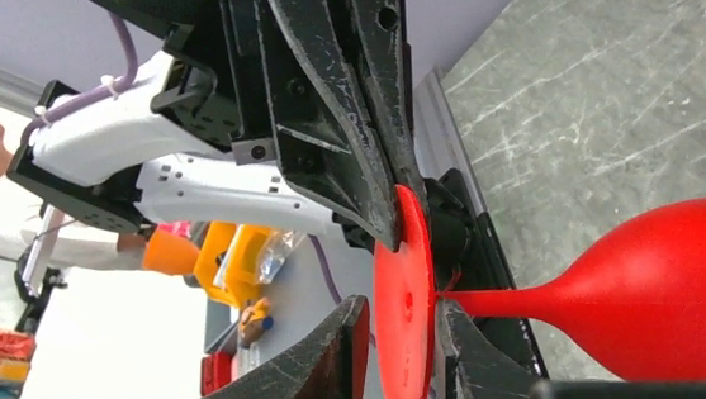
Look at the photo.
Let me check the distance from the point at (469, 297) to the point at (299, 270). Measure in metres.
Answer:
Approximately 0.726 metres
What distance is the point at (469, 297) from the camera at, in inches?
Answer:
Approximately 6.9 inches
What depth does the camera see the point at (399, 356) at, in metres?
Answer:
Approximately 0.162 metres
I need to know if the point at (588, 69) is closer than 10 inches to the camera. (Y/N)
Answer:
N
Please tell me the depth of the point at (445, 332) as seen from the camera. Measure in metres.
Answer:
Approximately 0.108 metres
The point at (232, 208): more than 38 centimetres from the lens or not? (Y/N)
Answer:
Y
